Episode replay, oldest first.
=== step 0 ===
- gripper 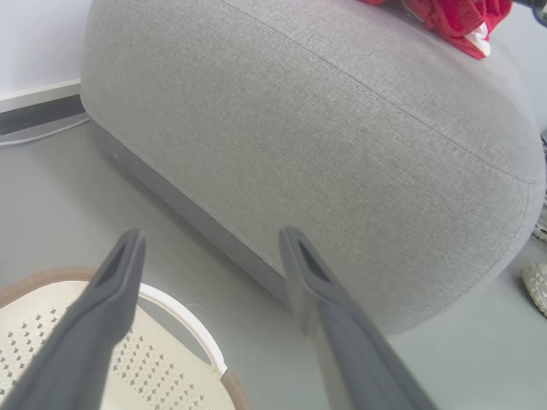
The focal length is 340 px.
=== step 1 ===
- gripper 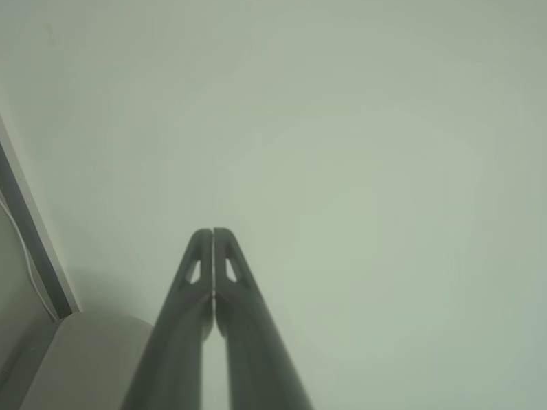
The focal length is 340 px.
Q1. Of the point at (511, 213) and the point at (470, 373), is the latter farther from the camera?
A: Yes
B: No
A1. A: Yes

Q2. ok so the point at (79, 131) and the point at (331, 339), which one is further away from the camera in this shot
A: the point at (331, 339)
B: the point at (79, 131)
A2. A: the point at (331, 339)

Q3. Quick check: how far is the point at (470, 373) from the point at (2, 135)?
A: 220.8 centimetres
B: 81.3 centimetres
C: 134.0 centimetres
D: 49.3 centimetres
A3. C: 134.0 centimetres

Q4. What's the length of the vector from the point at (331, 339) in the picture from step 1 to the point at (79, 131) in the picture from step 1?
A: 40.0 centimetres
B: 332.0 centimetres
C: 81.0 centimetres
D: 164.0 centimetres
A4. C: 81.0 centimetres

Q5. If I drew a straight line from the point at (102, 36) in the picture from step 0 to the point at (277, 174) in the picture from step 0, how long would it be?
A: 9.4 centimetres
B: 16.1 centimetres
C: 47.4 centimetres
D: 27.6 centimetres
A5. D: 27.6 centimetres

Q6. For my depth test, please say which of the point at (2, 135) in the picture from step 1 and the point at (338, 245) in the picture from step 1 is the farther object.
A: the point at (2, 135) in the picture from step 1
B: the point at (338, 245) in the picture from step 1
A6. B: the point at (338, 245) in the picture from step 1

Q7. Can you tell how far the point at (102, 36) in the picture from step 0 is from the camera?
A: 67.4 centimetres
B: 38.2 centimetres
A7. B: 38.2 centimetres

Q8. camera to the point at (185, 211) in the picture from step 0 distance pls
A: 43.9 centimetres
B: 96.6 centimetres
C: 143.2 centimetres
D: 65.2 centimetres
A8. A: 43.9 centimetres

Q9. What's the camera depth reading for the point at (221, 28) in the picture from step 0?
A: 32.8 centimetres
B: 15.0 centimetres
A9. A: 32.8 centimetres

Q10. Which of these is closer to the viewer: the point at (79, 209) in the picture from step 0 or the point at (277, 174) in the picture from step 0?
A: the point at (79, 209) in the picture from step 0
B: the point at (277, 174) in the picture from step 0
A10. B: the point at (277, 174) in the picture from step 0

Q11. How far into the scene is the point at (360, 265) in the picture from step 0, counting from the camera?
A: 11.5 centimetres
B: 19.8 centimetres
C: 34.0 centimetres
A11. C: 34.0 centimetres

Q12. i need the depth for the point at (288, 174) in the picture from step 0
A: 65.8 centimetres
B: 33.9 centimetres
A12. B: 33.9 centimetres

